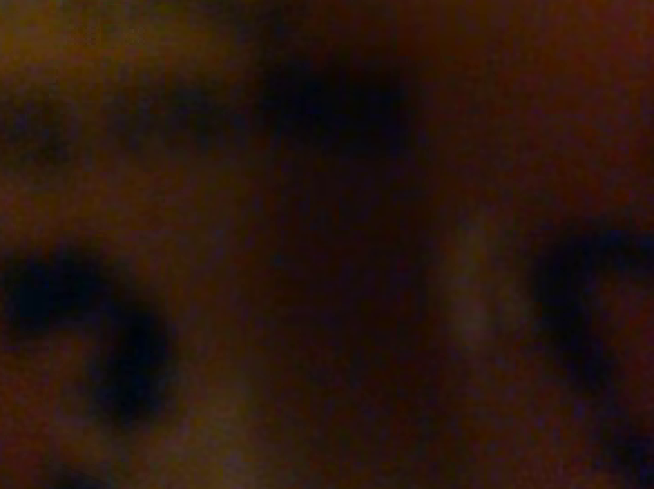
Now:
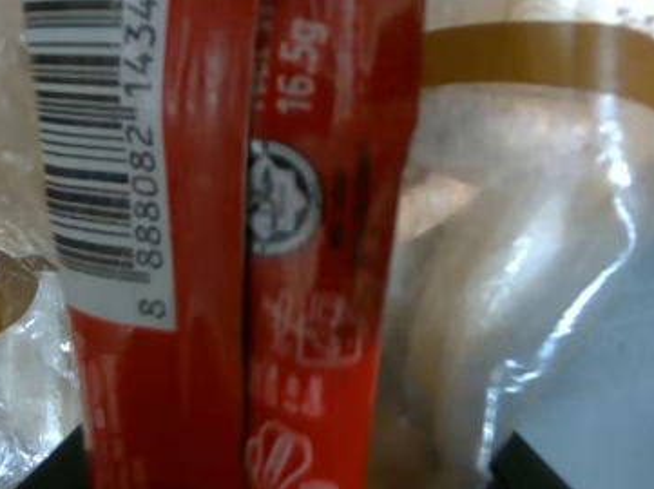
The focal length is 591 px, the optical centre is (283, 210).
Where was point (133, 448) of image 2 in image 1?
moved
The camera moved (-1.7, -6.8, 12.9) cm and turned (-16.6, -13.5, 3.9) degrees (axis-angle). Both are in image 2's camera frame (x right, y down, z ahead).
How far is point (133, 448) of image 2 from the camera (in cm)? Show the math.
In image 1: it moved, so can't triangulate
Estimated depth ≈ 6.4 cm
